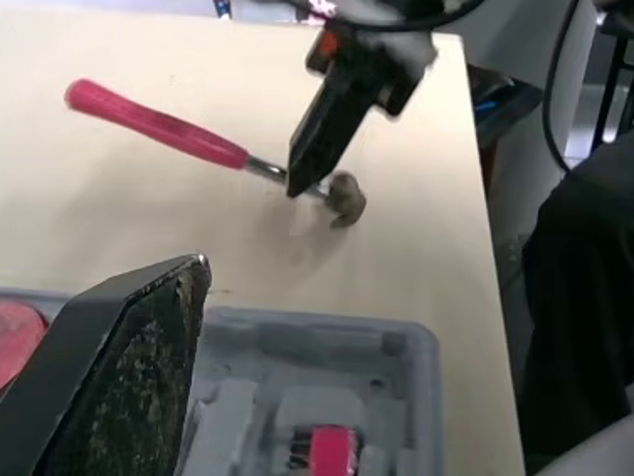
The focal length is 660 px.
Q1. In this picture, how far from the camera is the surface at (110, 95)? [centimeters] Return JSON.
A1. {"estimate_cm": 36.3}

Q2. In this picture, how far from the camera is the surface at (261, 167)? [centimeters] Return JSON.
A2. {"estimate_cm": 38.8}

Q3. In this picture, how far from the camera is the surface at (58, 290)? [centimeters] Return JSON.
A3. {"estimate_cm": 34.9}

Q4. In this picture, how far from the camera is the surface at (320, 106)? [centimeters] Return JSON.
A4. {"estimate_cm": 35.2}

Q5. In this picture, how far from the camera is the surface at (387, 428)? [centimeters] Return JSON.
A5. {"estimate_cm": 26.9}

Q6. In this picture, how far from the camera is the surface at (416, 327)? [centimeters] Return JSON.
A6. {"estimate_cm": 30.1}

